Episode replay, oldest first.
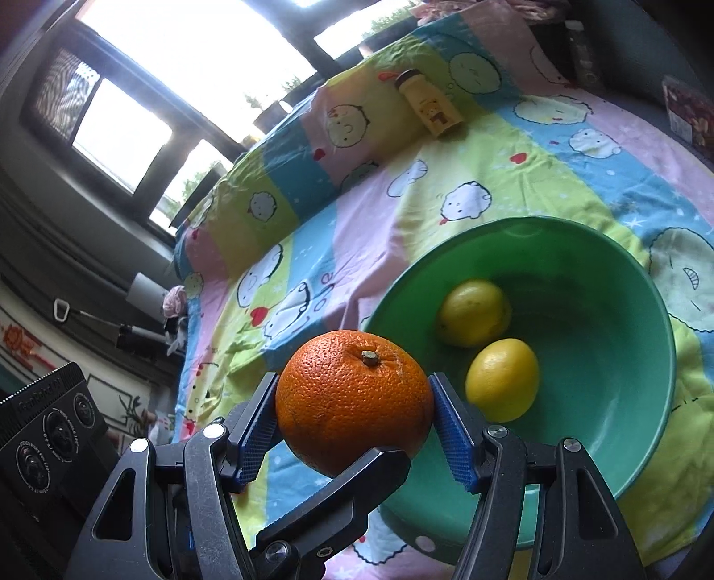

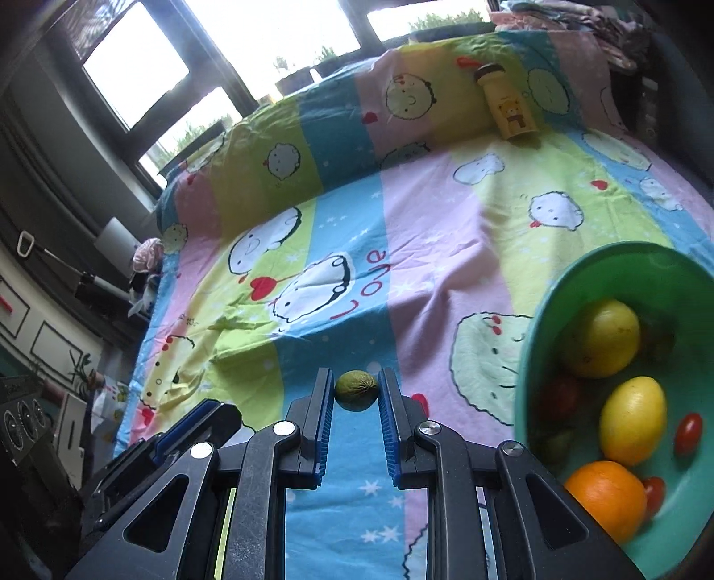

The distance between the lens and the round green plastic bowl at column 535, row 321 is 119mm.
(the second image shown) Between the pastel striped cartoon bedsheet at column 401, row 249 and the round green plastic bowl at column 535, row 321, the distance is 194mm.
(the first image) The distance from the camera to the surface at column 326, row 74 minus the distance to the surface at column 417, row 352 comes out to 641mm.
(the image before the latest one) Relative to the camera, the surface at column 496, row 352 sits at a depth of 158mm.
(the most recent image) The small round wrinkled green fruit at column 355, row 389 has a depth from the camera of 120mm.
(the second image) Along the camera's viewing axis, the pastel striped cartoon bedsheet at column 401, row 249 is 295mm out.
